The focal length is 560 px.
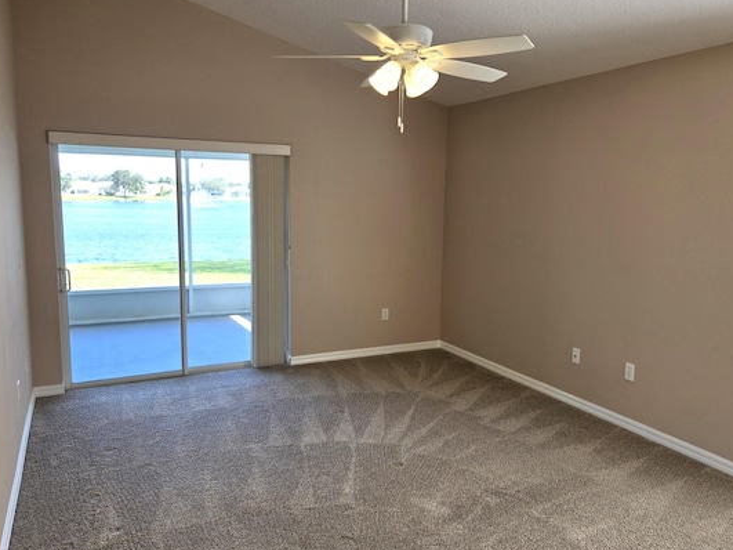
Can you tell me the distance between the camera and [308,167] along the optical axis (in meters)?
5.22

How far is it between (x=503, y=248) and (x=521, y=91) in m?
1.36

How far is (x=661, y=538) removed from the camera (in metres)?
2.68

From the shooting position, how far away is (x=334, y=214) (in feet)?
17.7

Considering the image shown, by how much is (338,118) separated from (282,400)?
8.66 feet

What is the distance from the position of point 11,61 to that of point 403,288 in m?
3.80

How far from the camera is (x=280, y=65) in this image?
16.4 ft

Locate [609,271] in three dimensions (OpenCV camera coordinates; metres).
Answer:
(1.78, -0.02, 4.06)

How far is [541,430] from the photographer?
3.95 metres

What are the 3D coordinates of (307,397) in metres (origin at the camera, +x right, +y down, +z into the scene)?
(-0.48, 0.99, 4.55)

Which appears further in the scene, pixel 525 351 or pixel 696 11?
pixel 525 351

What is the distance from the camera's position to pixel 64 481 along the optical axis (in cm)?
318

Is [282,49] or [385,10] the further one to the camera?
[282,49]

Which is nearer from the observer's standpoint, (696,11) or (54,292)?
(696,11)

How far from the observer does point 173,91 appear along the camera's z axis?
15.2ft

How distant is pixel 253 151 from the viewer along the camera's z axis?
4.98 m

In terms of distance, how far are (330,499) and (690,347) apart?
243 cm

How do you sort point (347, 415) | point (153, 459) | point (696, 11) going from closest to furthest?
point (696, 11), point (153, 459), point (347, 415)

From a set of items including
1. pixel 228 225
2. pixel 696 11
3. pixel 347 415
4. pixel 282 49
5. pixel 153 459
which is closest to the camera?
pixel 696 11

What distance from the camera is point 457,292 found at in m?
5.79

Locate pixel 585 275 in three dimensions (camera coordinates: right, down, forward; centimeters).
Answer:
(169, 1, 426)

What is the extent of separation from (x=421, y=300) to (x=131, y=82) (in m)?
3.39

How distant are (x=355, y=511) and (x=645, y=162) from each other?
2.90 meters
